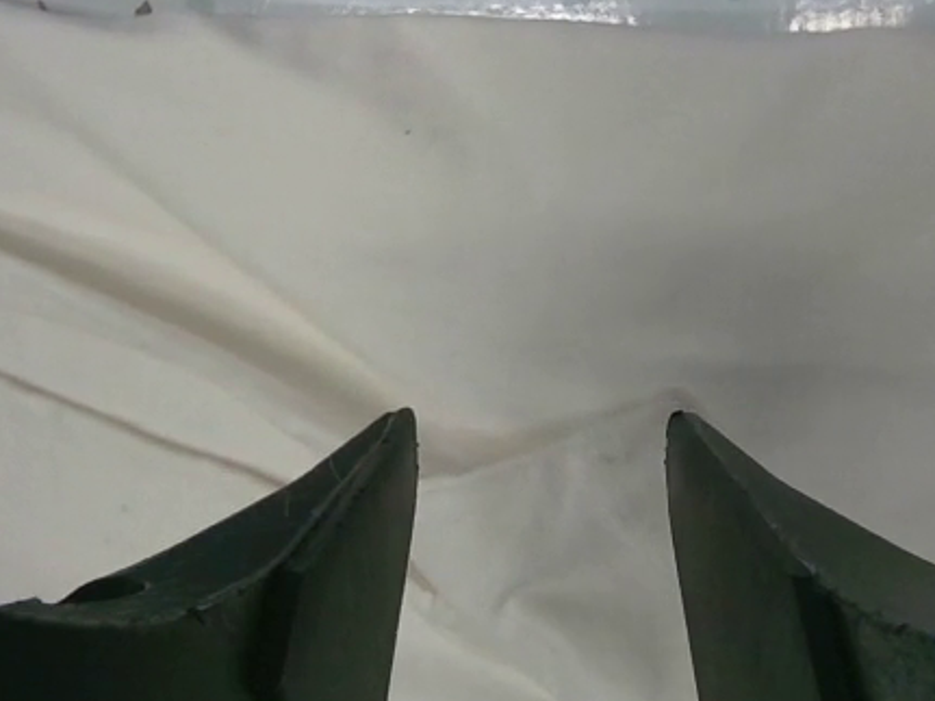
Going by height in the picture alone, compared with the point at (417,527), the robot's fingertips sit higher.
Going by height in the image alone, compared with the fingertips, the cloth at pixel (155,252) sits higher.
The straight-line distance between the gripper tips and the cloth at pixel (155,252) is 161 mm.
